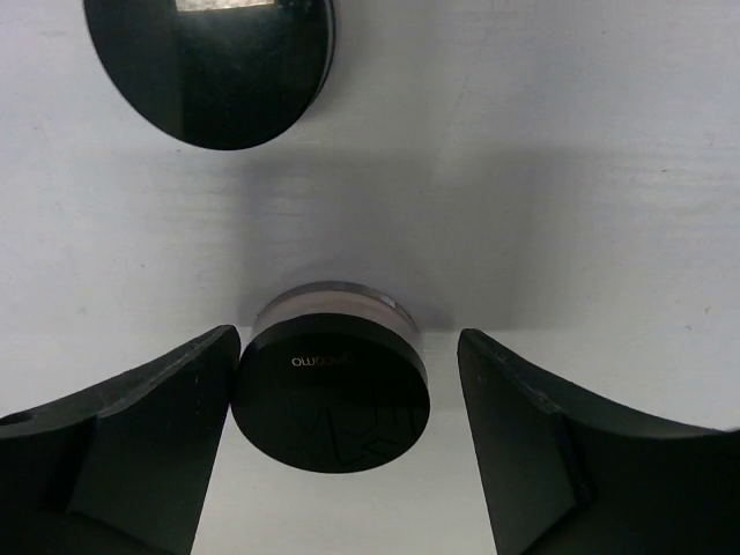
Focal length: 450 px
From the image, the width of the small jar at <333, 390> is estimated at 5.7 cm.
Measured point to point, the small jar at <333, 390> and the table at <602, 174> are 9.9 cm apart.
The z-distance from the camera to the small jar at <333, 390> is 13.5 cm.
